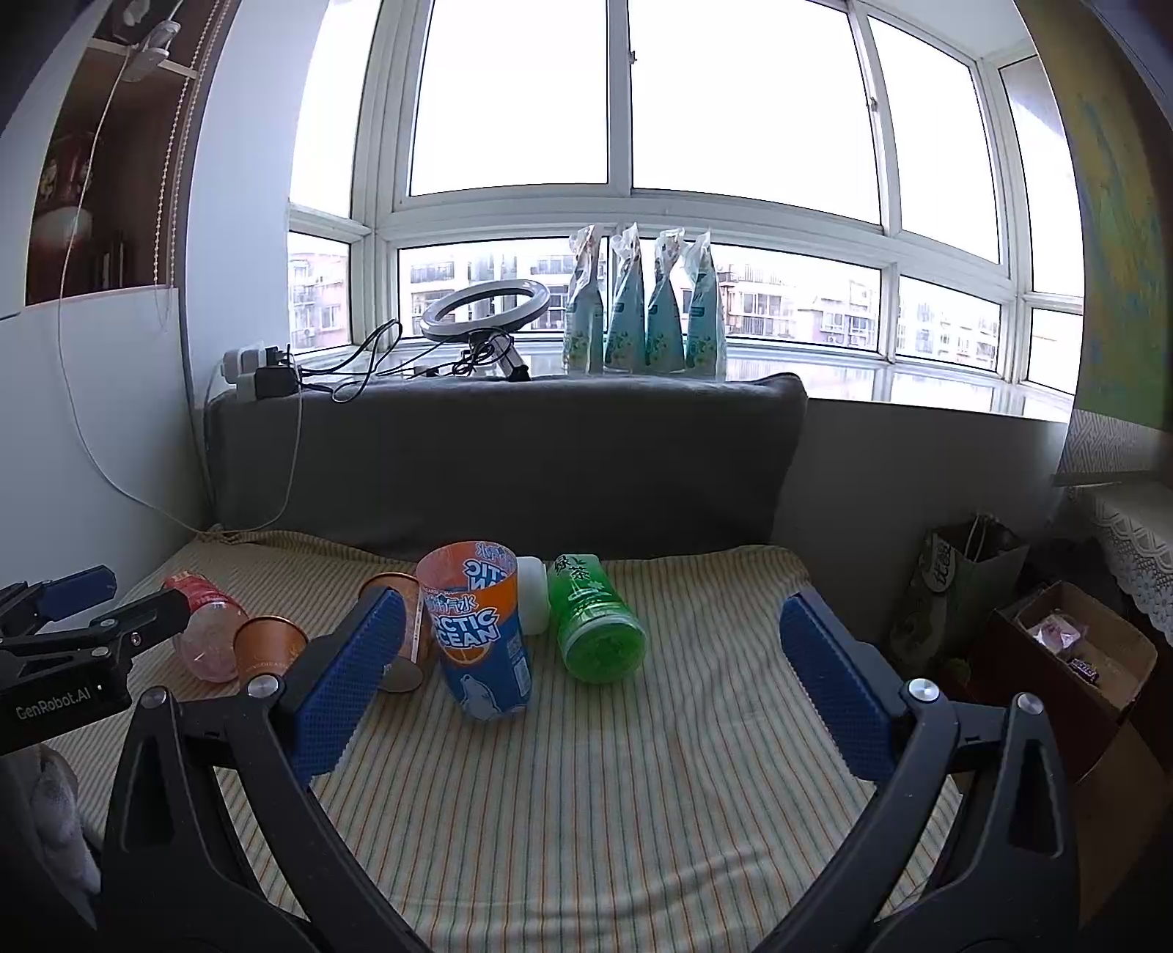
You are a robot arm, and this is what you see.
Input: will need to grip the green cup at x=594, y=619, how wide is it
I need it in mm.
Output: roughly 60 mm
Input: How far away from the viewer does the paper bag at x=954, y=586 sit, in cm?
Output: roughly 48.3 cm
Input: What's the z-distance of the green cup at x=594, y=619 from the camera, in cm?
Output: roughly 31.7 cm
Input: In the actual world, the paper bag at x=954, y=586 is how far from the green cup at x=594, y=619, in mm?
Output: roughly 560 mm
